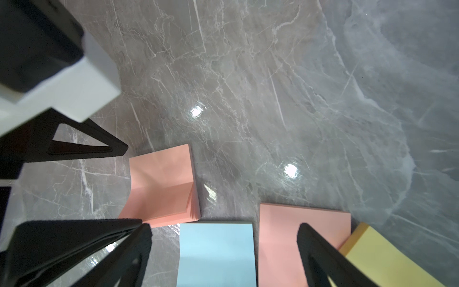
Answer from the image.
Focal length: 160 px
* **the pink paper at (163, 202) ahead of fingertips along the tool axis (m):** 0.054
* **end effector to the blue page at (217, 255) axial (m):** 0.032
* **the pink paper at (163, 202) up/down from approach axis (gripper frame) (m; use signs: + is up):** -0.035
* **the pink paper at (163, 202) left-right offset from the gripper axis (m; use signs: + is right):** -0.062
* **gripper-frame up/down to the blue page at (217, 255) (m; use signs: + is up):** -0.078
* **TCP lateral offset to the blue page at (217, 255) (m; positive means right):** -0.008
